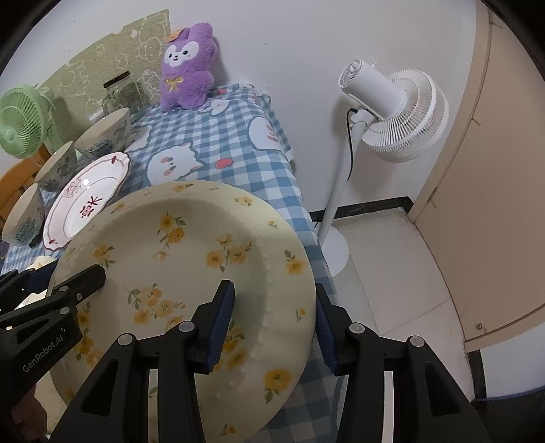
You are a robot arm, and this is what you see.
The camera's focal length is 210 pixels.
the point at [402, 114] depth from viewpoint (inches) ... 14
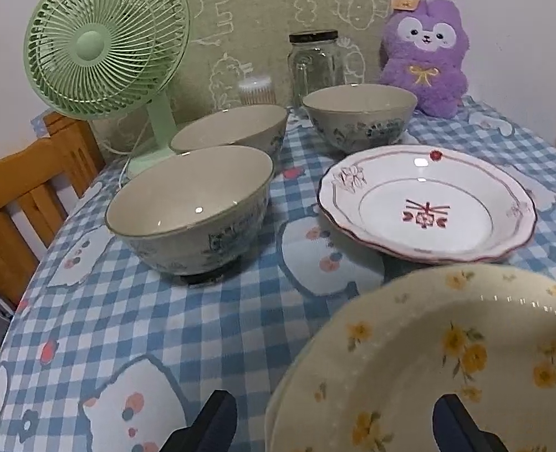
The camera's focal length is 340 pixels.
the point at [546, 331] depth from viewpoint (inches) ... 5
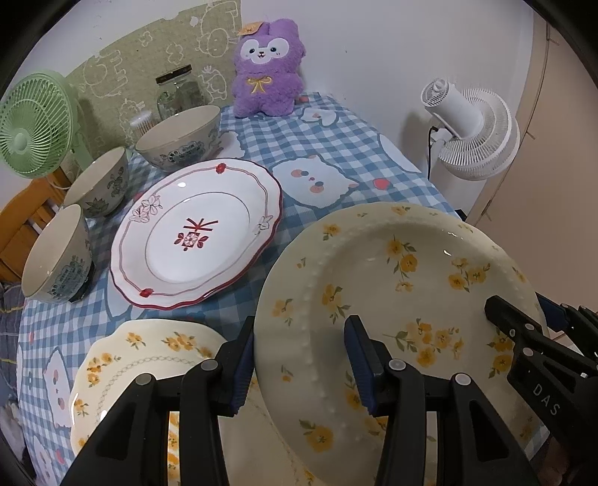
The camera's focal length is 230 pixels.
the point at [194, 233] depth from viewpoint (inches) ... 8
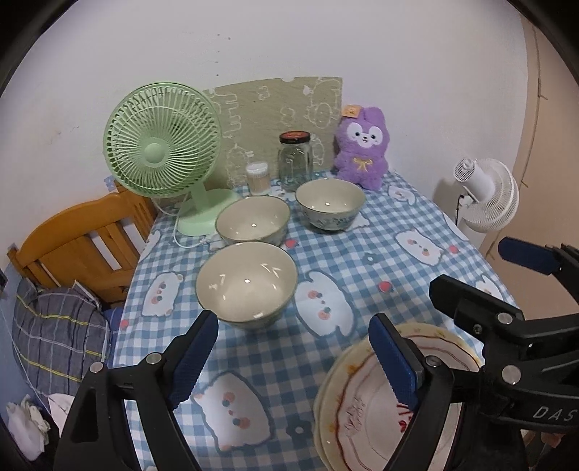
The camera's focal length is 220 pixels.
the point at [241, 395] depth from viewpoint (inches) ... 9
